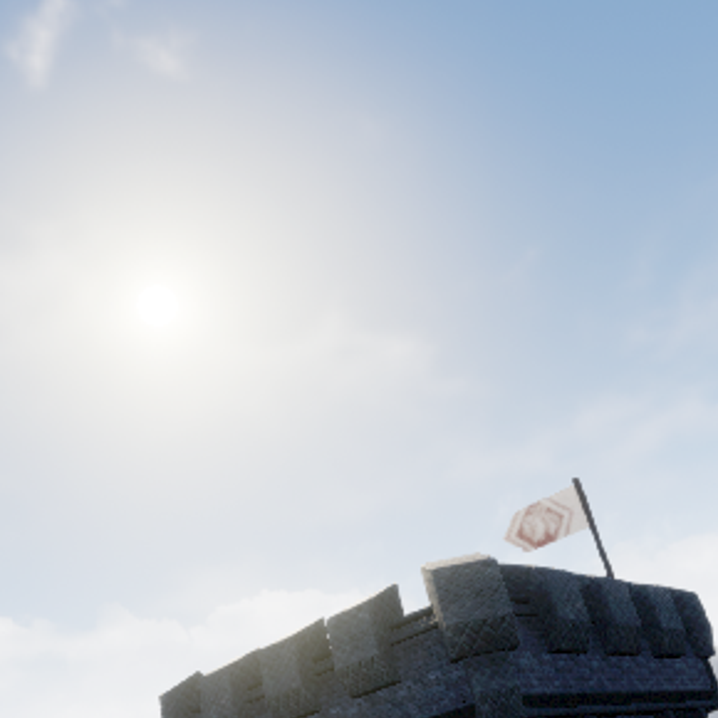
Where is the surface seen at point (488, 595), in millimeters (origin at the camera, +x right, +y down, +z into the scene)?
(2545, 4949, 15678)

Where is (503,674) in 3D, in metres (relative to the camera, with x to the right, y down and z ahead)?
(2.78, 6.37, 15.12)

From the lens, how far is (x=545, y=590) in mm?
17182

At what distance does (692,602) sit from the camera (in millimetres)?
22905

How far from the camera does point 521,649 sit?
1605 cm

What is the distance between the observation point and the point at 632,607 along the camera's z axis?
19.6 meters

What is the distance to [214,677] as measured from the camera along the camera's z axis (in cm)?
1964

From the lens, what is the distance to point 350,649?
663 inches

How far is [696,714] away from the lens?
2088 cm

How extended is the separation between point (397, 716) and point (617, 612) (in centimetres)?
615

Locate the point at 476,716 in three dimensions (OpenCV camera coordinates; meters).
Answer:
(2.26, 7.20, 14.99)

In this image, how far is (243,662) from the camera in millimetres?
19822

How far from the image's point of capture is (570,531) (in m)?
25.1
